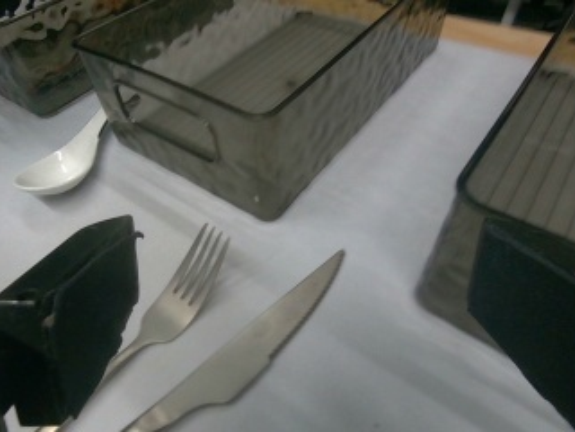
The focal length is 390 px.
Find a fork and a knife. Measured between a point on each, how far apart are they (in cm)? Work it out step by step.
Fork: at (169, 315), depth ≈ 19.5 cm
Knife: at (230, 369), depth ≈ 17.6 cm
Gap in the image plane ≈ 3.8 cm
Depth gap = 19.5 - 17.6 = 1.9 cm
Total distance = √(gap in the image plane² + depth gap²) = √(3.8² + 1.9²) = 4.2 cm
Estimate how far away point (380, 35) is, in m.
0.233
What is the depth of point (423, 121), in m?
0.282
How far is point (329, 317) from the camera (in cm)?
19.0
